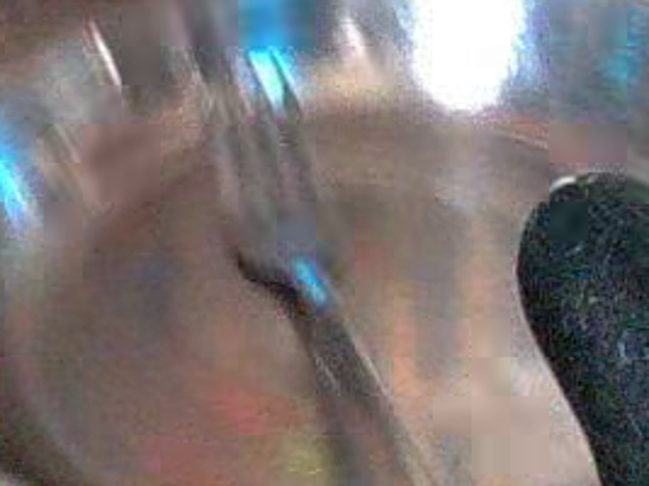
**Please tell me the depth of the fork at (x=292, y=275) as seen from the camera.**
The distance between the lens and the fork at (x=292, y=275) is 18.8 centimeters.

**How much extra depth does the spot at (x=433, y=207) have over the spot at (x=557, y=200)?**
From the camera, the spot at (x=433, y=207) is more distant than the spot at (x=557, y=200) by 9.9 centimeters.

**depth from camera for the spot at (x=577, y=407)**
The distance from the camera to the spot at (x=577, y=407) is 9.7 centimeters.

**is the spot at (x=120, y=433) behind the spot at (x=144, y=166) depth-wise
Write 1 for yes and 0 for no.**
0

**Estimate the distance that separates the spot at (x=125, y=450) and the fork at (x=292, y=275).**
A straight line from the spot at (x=125, y=450) to the fork at (x=292, y=275) would be 4.9 centimeters long.

**Please give distance of the spot at (x=261, y=365) from the spot at (x=433, y=207).**
Going straight from the spot at (x=261, y=365) to the spot at (x=433, y=207) covers 5.1 centimeters.

**distance from camera to the spot at (x=261, y=365)?**
From the lens, the spot at (x=261, y=365) is about 17.1 centimeters away.

